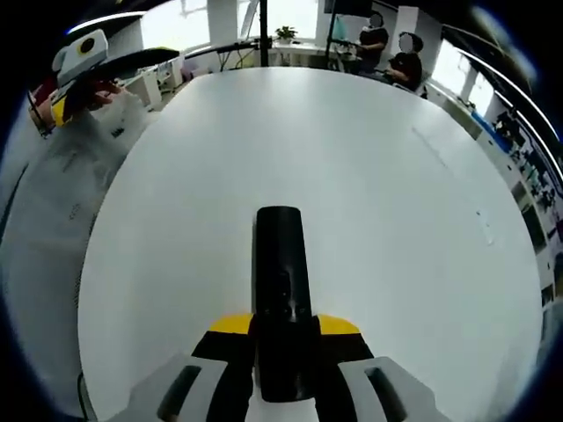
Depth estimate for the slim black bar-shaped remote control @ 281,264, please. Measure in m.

The slim black bar-shaped remote control @ 281,264 sits about 0.120 m away.

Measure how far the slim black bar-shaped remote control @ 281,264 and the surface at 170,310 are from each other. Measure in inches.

Looks like 3.9 in.

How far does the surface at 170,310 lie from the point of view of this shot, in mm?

Maybe 117 mm.

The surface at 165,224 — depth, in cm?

Close to 15.6 cm.

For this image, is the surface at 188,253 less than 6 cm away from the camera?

no

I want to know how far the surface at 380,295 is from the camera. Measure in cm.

It's about 12.9 cm away.

